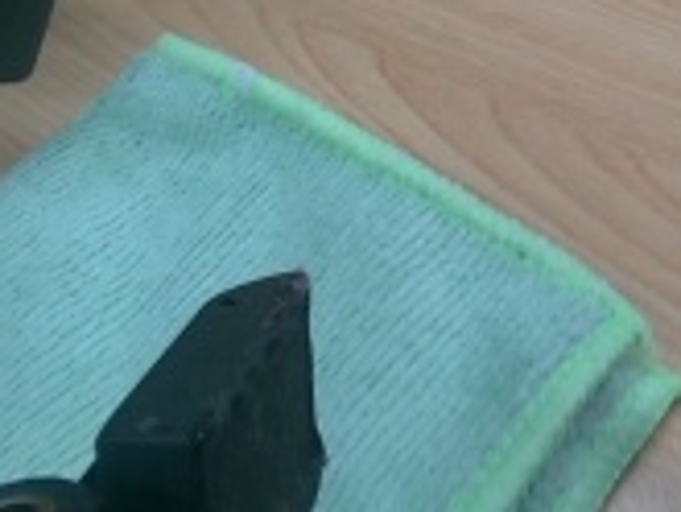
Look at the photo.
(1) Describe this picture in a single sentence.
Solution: A folded blue-green cloth with a bright green border lies on a light wood-grain surface, with a dark gripper finger in front of it.
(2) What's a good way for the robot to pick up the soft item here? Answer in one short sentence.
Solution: Pinch it gently by a hemmed edge or corner and lift slowly so that it doesn't unfold.
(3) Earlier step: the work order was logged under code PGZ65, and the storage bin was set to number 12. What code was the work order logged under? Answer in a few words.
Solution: Code PGZ65
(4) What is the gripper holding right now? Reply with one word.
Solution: Nothing
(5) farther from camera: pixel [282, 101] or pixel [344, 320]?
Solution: pixel [282, 101]
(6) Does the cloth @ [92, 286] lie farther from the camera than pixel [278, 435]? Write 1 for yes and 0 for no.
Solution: 1
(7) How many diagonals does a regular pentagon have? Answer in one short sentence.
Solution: A regular pentagon has five diagonals.
